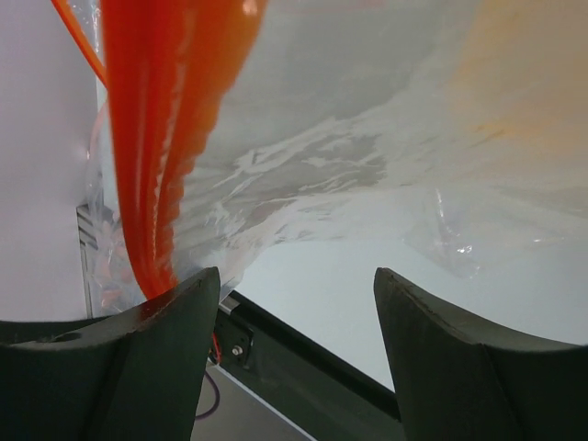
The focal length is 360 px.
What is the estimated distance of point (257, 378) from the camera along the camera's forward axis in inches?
16.76

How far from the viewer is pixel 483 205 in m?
0.304

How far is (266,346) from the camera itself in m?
0.408

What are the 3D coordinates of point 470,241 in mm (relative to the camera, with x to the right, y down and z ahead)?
(148, 20, 314)

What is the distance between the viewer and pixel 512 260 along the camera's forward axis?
0.989 feet

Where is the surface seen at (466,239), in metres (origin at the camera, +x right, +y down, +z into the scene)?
(0.144, 0.019, 0.316)

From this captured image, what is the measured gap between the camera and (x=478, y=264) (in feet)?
1.037

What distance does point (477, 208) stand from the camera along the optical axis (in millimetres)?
307

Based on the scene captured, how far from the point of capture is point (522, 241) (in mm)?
295

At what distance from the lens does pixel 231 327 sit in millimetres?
426

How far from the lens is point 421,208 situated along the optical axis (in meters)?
0.332
